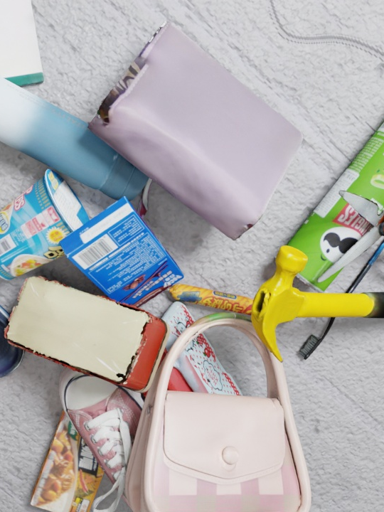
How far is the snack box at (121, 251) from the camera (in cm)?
72.6
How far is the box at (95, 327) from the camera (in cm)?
71.6
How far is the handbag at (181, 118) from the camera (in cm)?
68.9
